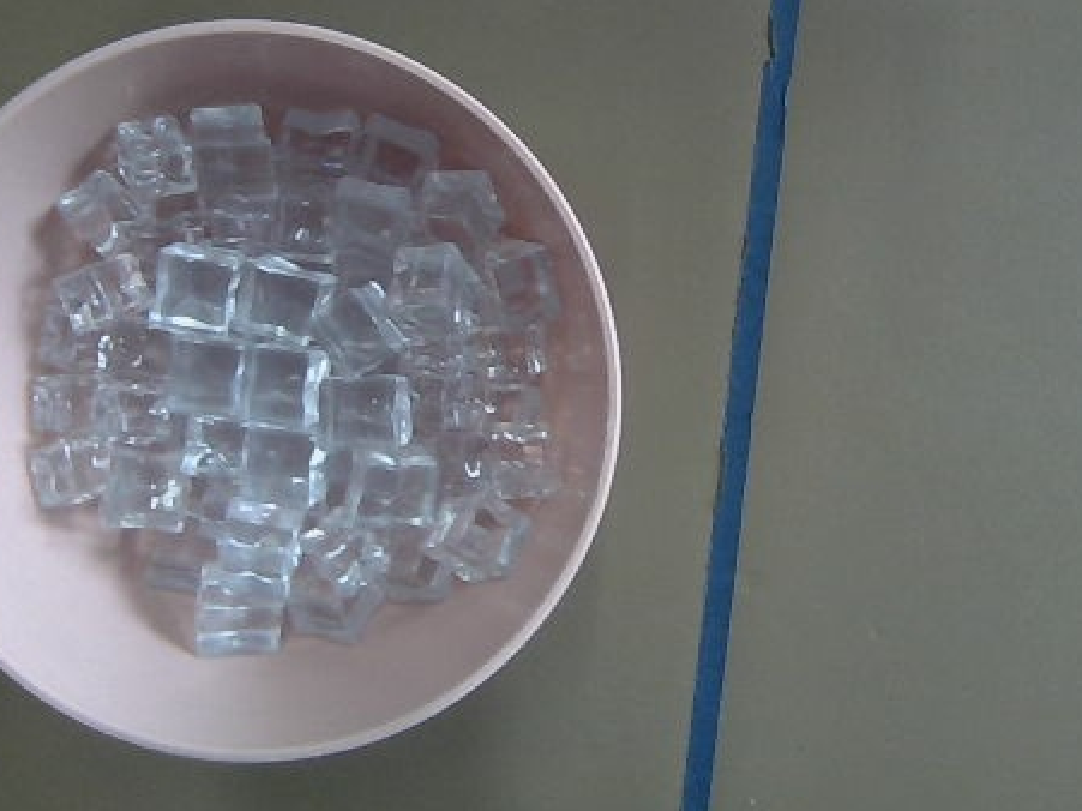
To grasp the ice at [97, 212], the gripper must open about 0.8 in.
From where the picture was taken, the ice at [97, 212] is about 13.4 in away.
